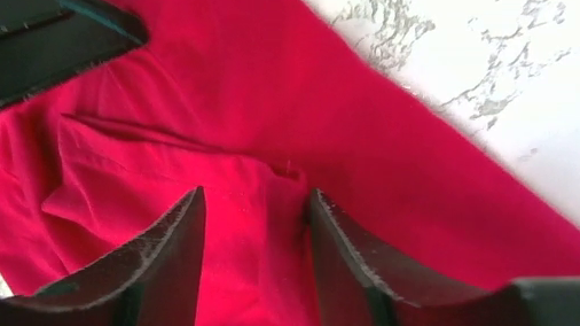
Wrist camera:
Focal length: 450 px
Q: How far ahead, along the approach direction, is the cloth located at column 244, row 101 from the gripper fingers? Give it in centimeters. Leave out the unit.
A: 5.0
